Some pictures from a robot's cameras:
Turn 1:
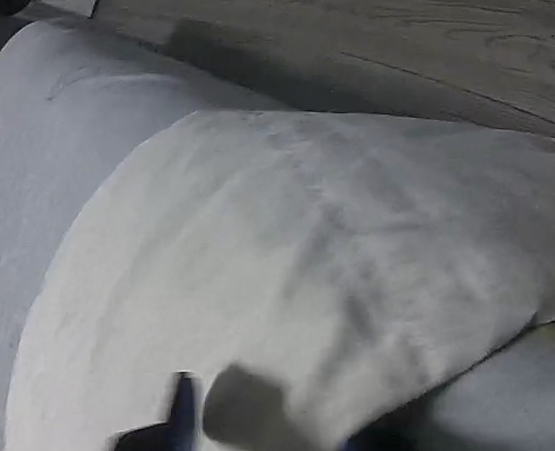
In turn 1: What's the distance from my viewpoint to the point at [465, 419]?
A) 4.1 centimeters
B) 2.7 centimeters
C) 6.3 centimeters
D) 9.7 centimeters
D) 9.7 centimeters
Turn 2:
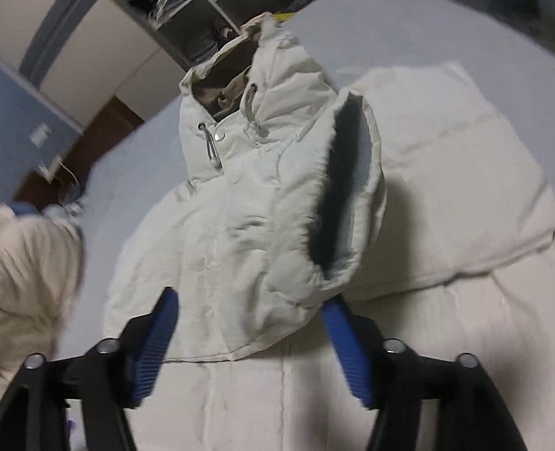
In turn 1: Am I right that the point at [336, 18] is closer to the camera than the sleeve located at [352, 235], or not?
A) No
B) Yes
A) No
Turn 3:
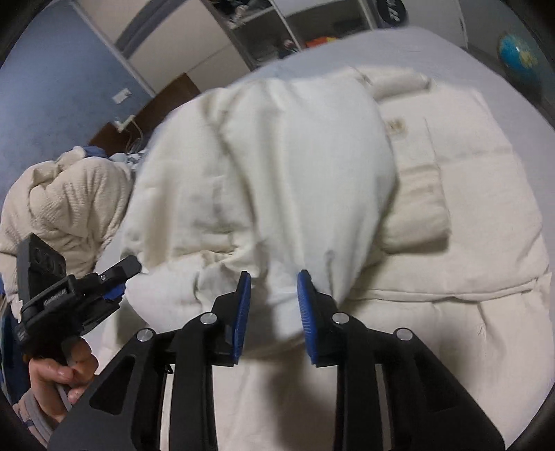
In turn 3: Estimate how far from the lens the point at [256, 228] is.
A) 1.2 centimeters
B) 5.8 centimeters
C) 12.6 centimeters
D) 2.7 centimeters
C) 12.6 centimeters
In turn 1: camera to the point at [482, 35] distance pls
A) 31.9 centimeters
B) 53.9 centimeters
B) 53.9 centimeters
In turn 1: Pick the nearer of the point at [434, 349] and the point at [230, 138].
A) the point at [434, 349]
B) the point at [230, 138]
A) the point at [434, 349]
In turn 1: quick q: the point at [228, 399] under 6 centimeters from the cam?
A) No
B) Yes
A) No
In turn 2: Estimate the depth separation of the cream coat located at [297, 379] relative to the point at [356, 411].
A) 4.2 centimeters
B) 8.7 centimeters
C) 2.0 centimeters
A) 4.2 centimeters
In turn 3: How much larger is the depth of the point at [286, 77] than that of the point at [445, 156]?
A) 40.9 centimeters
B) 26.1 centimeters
A) 40.9 centimeters
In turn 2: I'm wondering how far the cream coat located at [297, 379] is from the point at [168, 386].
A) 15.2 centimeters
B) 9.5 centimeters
A) 15.2 centimeters
